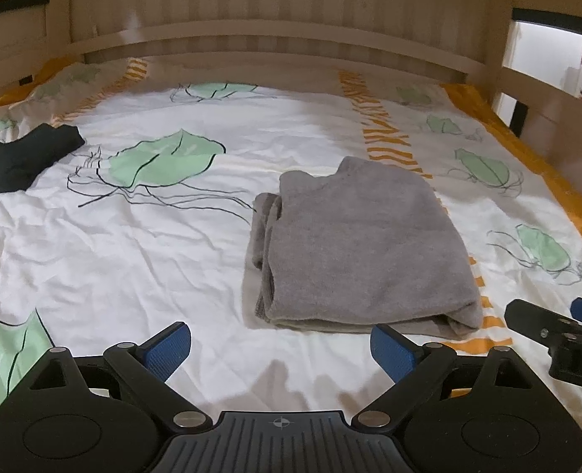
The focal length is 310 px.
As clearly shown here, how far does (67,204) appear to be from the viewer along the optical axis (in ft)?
1.31

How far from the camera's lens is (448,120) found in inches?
32.84

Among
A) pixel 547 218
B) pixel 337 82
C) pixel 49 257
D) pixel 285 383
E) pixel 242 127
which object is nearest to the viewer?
pixel 285 383

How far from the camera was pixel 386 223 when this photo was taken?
307 mm

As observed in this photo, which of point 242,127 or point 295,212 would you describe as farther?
point 242,127

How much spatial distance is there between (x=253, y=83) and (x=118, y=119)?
0.45 m

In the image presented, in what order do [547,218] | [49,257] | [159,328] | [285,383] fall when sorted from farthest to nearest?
[547,218] → [49,257] → [159,328] → [285,383]

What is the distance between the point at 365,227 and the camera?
29.9 cm

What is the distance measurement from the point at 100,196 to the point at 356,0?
114.9 centimetres

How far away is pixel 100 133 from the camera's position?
0.61 meters

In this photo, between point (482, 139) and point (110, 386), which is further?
point (482, 139)

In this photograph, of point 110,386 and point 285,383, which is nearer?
point 110,386

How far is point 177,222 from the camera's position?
383mm

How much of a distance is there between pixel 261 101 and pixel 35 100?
0.76 metres

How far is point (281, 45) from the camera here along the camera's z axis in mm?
1078

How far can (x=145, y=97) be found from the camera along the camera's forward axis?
0.81m

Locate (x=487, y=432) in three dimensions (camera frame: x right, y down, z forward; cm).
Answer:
(4.3, 4.1, 4.8)

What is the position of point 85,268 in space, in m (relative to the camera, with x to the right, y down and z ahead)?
(-0.239, 0.033, 0.312)

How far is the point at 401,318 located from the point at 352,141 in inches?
18.12

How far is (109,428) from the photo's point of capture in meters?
0.05

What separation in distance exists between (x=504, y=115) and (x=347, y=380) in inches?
47.50

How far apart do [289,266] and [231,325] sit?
7.7cm

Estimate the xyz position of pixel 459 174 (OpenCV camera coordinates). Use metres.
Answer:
(0.327, -0.126, 0.548)
